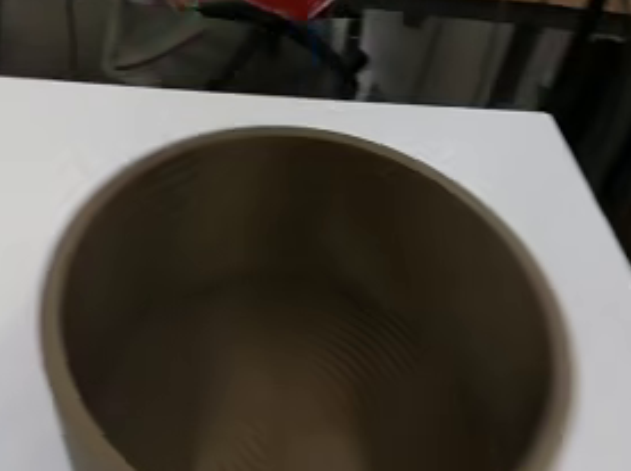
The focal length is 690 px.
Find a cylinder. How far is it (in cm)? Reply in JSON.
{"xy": [285, 299], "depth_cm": 34.9}
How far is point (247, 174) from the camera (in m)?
0.30
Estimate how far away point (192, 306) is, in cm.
33.0
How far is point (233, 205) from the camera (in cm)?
30.9
